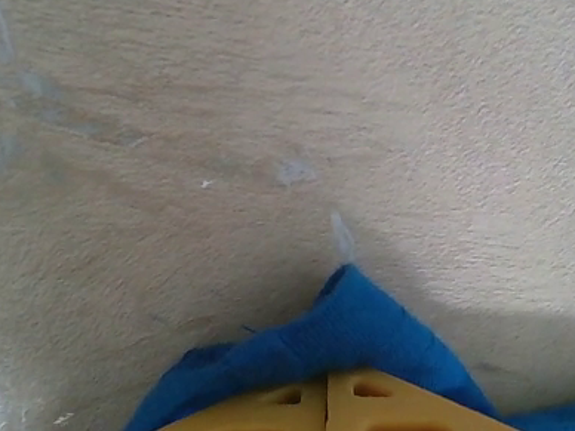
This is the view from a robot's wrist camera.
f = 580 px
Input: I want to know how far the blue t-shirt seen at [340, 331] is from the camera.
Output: 87 millimeters
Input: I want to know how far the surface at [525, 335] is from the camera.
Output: 110 millimeters
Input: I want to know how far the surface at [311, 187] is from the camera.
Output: 91 millimeters
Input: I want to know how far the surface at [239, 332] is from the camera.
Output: 96 millimeters
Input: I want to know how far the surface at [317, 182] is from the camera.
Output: 90 millimeters
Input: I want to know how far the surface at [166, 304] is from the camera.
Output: 91 millimeters
